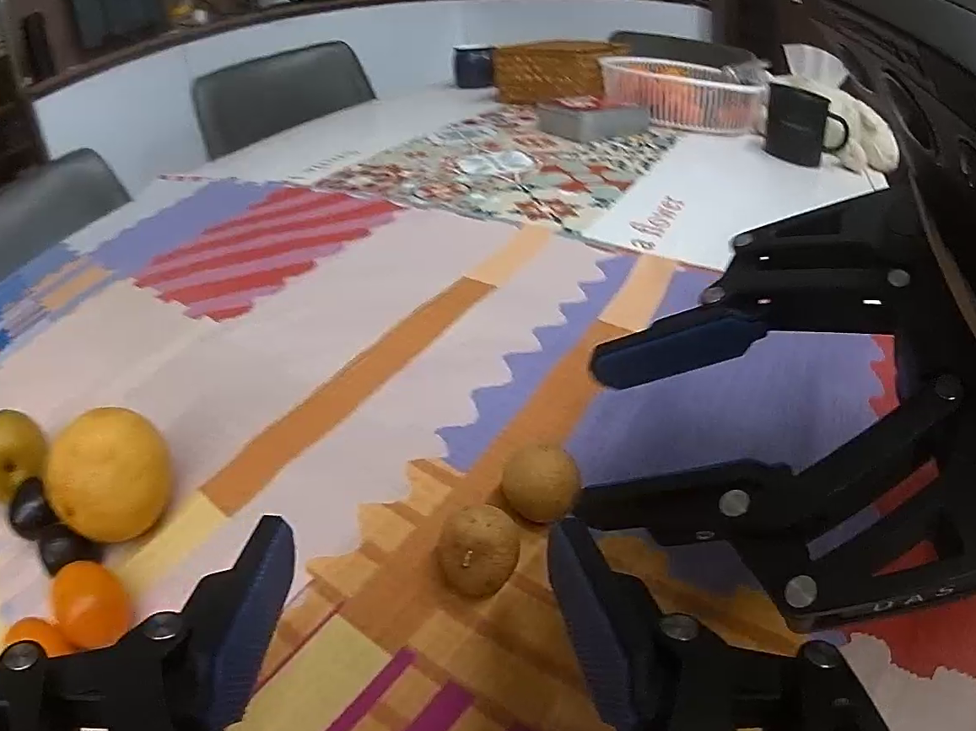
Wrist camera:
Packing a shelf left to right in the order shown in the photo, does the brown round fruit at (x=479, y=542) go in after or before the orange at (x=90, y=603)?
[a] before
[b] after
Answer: b
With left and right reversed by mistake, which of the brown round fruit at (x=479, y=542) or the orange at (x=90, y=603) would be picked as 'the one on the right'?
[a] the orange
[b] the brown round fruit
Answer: a
